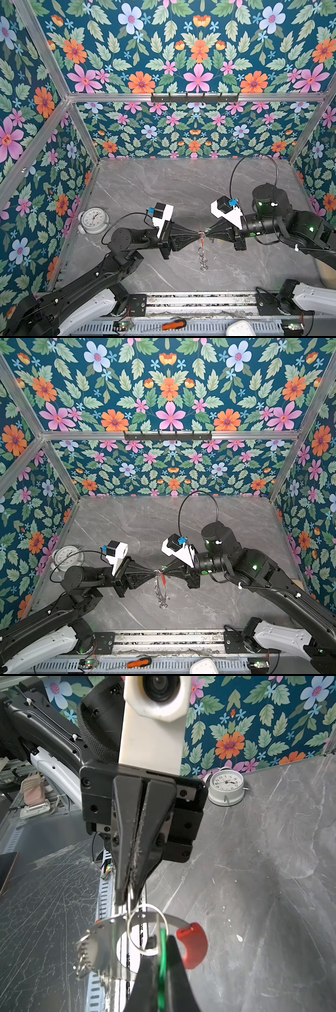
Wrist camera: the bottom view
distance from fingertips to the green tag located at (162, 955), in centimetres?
1.8
